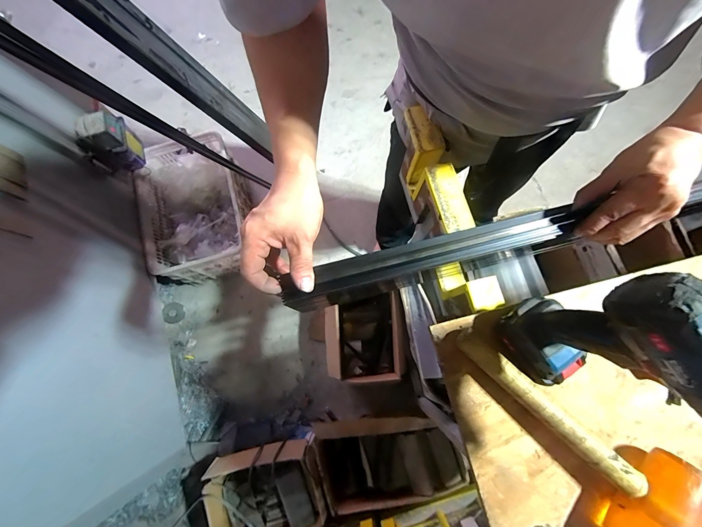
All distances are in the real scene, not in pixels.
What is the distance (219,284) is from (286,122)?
1.19 metres

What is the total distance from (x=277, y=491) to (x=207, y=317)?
733mm

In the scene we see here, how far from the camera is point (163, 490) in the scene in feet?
3.91

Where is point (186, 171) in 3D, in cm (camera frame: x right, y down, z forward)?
(-74.8, -41.7, 136.0)

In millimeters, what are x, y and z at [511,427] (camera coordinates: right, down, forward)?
(195, 199, 365)

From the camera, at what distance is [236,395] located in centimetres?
125.8

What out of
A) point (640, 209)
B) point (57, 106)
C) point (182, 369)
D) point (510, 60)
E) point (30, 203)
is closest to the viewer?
point (510, 60)

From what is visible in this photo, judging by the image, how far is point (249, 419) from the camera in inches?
48.14

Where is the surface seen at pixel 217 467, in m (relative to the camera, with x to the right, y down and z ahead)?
(-0.446, 0.683, 1.003)

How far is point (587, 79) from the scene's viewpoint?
0.903ft

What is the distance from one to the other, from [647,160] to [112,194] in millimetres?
1382

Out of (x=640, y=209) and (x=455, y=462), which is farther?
(x=455, y=462)

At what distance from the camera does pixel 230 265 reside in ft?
4.00

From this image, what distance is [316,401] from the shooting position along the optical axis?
125.0 centimetres

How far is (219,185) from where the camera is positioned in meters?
1.38

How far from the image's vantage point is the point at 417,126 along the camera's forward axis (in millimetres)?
471

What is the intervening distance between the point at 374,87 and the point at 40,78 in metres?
1.32

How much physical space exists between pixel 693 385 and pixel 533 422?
0.689 feet

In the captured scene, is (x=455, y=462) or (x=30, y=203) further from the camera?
(x=455, y=462)

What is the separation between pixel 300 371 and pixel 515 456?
1.03 meters

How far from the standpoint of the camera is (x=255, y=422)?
1.22 metres

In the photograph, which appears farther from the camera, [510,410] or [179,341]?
[179,341]

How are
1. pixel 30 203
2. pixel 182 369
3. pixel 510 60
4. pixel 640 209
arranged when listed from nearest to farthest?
pixel 510 60 → pixel 640 209 → pixel 30 203 → pixel 182 369
